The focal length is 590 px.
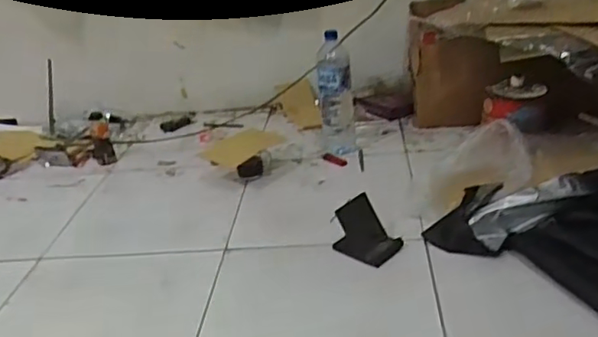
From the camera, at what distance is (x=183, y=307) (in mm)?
1126

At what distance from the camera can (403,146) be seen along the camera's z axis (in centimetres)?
159.5

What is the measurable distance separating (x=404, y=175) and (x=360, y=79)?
703 millimetres

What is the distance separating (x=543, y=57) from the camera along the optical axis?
134.4 cm

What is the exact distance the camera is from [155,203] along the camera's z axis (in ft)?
4.56

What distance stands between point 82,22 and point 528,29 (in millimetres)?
1358

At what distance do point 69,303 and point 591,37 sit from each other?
1.19 m

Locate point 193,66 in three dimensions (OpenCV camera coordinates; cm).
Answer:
(-34.8, -33.8, 195.0)

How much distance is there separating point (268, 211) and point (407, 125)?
0.58m

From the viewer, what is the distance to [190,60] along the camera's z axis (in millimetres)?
1943

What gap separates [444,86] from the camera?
5.113 ft

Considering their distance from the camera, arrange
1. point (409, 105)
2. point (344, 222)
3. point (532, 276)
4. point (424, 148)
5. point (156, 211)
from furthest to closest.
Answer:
point (409, 105) > point (424, 148) > point (156, 211) > point (344, 222) > point (532, 276)

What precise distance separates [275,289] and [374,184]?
0.37m

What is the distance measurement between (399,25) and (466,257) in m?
1.03

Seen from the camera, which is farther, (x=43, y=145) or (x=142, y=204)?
(x=43, y=145)

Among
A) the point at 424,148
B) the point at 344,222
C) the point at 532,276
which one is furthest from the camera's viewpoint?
the point at 424,148

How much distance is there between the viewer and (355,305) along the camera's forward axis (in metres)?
1.10

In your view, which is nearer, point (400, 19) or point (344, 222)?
point (344, 222)

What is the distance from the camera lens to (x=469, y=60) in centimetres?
146.9

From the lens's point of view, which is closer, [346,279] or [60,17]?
[346,279]

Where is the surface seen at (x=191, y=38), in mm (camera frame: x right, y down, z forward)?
(-347, -419, 1905)

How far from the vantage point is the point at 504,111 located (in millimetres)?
1386

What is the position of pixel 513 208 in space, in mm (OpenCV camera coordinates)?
(413, 77, 1136)
